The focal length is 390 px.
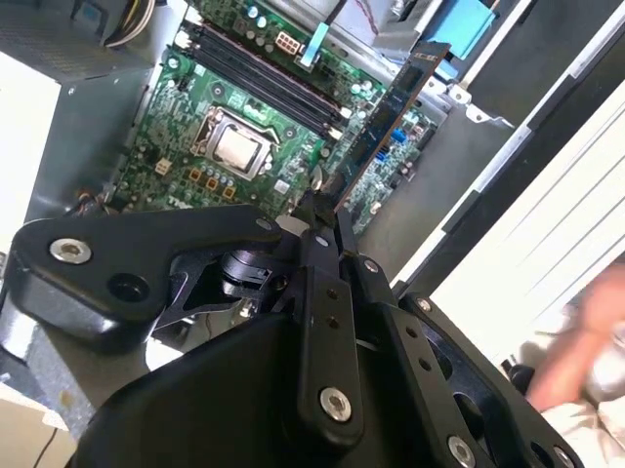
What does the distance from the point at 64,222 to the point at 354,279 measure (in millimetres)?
76

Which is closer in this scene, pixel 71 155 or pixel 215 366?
pixel 215 366

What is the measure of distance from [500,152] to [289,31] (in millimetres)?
206

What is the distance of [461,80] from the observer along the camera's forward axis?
21.7cm

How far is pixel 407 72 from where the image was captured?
148mm

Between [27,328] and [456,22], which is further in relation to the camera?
[456,22]

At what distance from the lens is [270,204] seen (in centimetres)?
40.2

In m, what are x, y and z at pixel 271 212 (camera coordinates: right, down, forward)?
(-0.041, -0.022, 0.406)

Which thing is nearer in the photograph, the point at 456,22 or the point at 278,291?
the point at 278,291

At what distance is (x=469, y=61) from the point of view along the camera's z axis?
8.39 inches

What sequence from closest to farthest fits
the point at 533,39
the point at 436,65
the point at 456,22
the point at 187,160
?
the point at 436,65
the point at 456,22
the point at 533,39
the point at 187,160

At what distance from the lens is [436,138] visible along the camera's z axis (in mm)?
364

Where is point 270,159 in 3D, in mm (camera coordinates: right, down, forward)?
(-40, -72, 377)

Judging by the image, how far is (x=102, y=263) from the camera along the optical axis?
0.070 metres

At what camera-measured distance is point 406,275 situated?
0.868ft

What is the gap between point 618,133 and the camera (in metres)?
0.215

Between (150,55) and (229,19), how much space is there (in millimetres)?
80

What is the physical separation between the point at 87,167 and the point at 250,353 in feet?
1.000

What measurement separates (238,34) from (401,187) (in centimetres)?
20.4

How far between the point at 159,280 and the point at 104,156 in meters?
0.322

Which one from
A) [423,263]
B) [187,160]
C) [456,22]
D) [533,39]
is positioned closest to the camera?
[456,22]

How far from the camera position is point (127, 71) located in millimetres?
295

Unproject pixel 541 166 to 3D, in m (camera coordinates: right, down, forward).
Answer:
(0.135, -0.039, 0.224)
